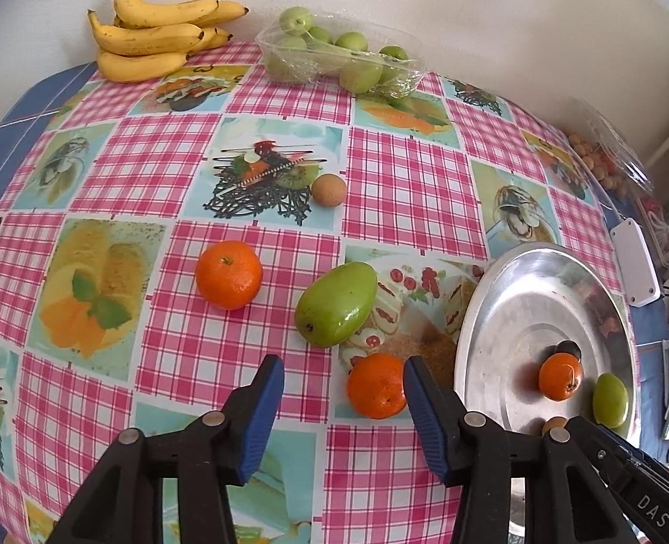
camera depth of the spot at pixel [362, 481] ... 146 mm
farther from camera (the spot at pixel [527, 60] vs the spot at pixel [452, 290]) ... The spot at pixel [527, 60]
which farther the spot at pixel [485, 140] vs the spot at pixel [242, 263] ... The spot at pixel [485, 140]
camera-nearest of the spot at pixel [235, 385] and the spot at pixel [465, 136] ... The spot at pixel [235, 385]
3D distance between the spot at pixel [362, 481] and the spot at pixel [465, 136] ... 339 mm
